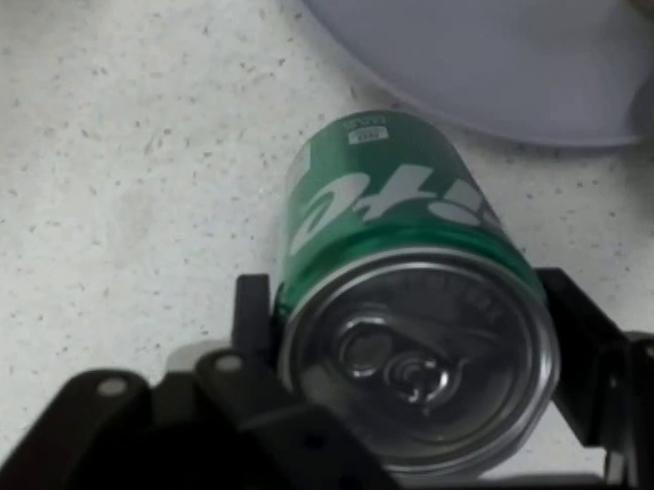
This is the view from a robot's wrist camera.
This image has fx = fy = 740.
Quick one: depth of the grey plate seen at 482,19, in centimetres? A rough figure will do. 26 cm
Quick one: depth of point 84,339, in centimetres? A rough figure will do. 31 cm
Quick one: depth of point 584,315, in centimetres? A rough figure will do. 15 cm
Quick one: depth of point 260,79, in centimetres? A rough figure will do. 26 cm
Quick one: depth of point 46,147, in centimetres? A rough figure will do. 27 cm
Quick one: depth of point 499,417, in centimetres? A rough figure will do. 16 cm
